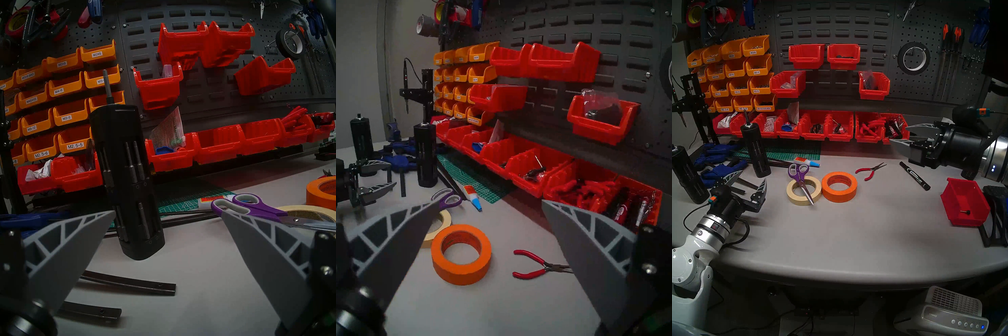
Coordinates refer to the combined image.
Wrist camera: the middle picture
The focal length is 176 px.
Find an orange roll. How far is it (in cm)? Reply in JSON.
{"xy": [461, 265], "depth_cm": 28.8}
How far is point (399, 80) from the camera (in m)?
1.844
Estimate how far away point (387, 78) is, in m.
2.036
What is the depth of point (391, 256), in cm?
6.7
